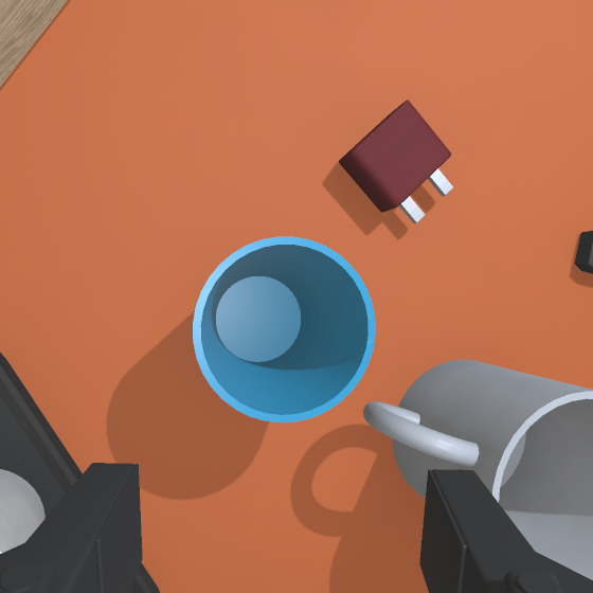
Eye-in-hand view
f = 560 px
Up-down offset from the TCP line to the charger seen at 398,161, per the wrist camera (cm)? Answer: Up by 6.5 cm.
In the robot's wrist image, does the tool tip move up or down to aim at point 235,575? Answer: Down.
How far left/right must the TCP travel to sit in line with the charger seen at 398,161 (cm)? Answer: Right by 5.5 cm.
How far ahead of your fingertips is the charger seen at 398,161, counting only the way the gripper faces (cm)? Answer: About 19.3 cm.
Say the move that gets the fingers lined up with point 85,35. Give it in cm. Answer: Left by 9.7 cm; up by 12.5 cm.
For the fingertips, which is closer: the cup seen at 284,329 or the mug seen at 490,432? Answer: The mug.
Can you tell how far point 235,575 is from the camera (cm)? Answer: About 28.9 cm.
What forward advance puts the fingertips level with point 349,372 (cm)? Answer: About 11.8 cm.
